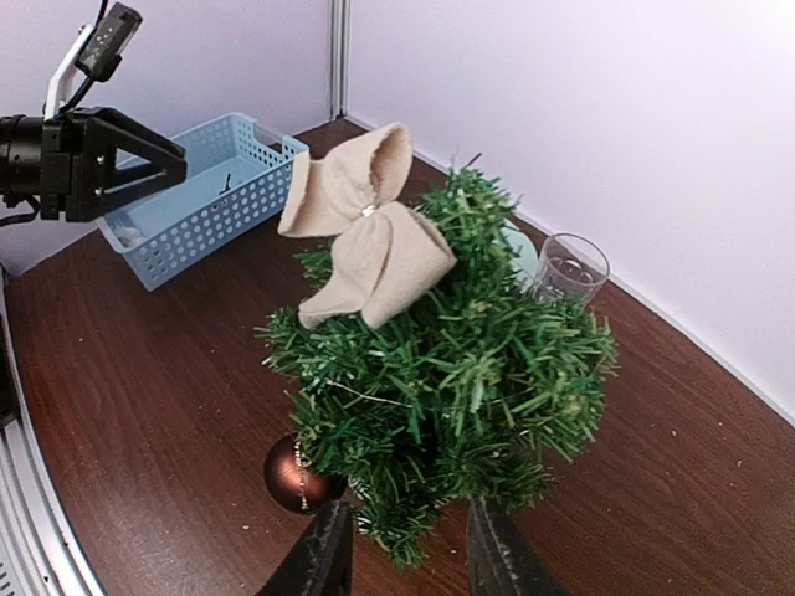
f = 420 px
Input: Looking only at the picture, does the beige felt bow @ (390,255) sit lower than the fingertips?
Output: no
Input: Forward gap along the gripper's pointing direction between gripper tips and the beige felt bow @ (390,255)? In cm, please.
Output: 9.7
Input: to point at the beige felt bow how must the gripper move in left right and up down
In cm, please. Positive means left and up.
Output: 0.7, 3.5
